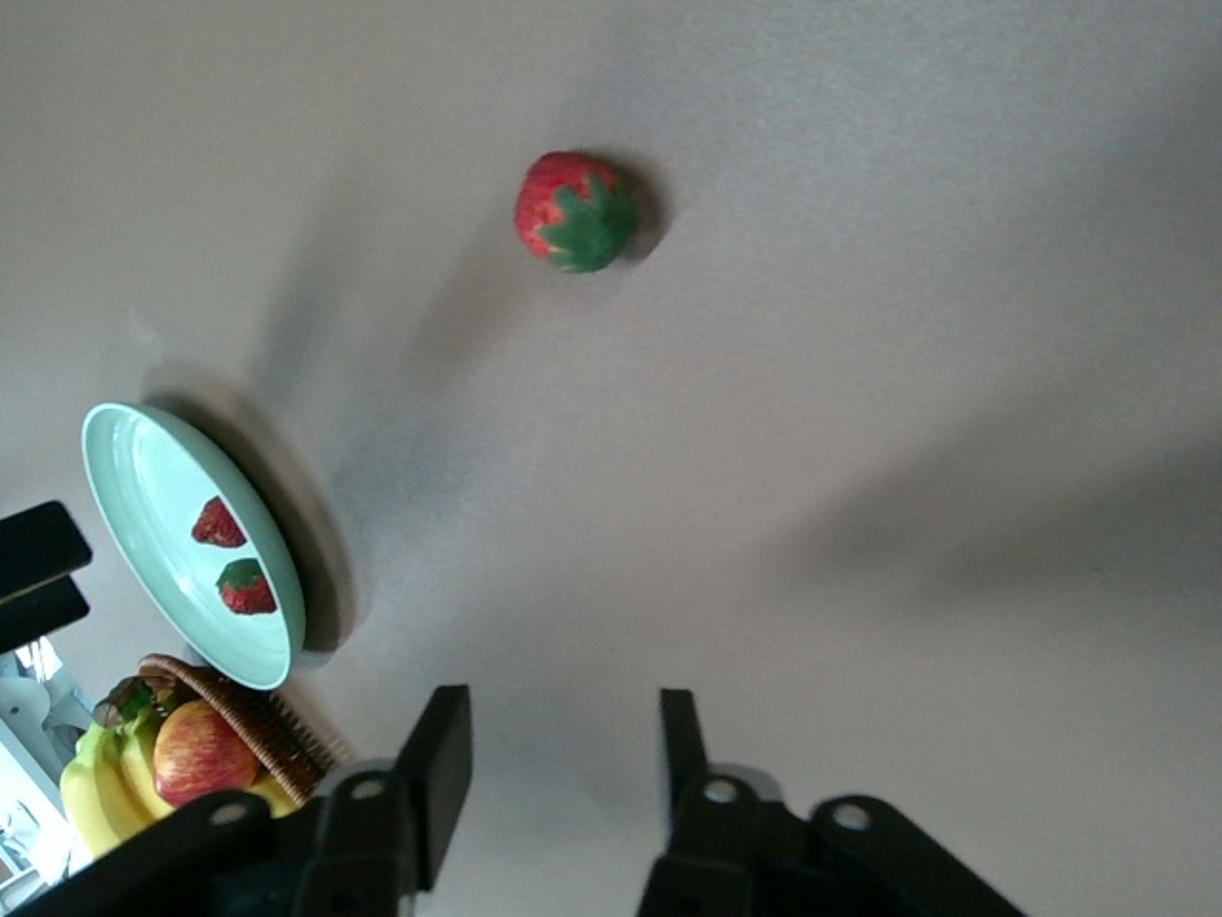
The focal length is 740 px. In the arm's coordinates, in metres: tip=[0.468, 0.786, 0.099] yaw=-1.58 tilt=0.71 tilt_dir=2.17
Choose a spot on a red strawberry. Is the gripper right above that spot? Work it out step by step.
Red strawberry: pixel (575, 214)
Going straight down, the gripper lands at: (754, 526)
Error right in the picture ≈ -0.048 m
Error up in the picture ≈ 0.096 m
Picture right, in the arm's axes = (cos(yaw), sin(yaw)) = (cos(-1.58), sin(-1.58)) = (-0.009, -1.000)
Picture up, in the arm's axes = (-sin(yaw), cos(yaw)) = (1.000, -0.009)
Move = error right * picture right + error up * picture up = -0.048 * (-0.009, -1.000) + 0.096 * (1.000, -0.009) = (0.096, 0.047) m
Target = tip + move = (0.468, 0.786) + (0.096, 0.047) = (0.564, 0.833) m
Distance to move = sqrt(0.096^2 + 0.047^2) = 0.107 m
Lined up (within 0.02 m)? 0.107 >= 0.02, so no
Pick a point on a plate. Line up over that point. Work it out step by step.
Plate: pixel (155, 469)
Going straight down, the gripper lands at: (754, 526)
Error right in the picture ≈ -0.383 m
Error up in the picture ≈ -0.086 m (measured parallel to the ground, though from here the point appears above the landing spot)
Picture right, in the arm's axes = (cos(yaw), sin(yaw)) = (cos(-1.58), sin(-1.58)) = (-0.009, -1.000)
Picture up, in the arm's axes = (-sin(yaw), cos(yaw)) = (1.000, -0.009)
Move = error right * picture right + error up * picture up = -0.383 * (-0.009, -1.000) + (-0.086) * (1.000, -0.009) = (-0.083, 0.384) m
Target = tip + move = (0.468, 0.786) + (-0.083, 0.384) = (0.385, 1.170) m
Distance to move = sqrt((-0.083)^2 + 0.384^2) = 0.393 m
Already lined up (within 0.02 m)? 0.393 >= 0.02, so no
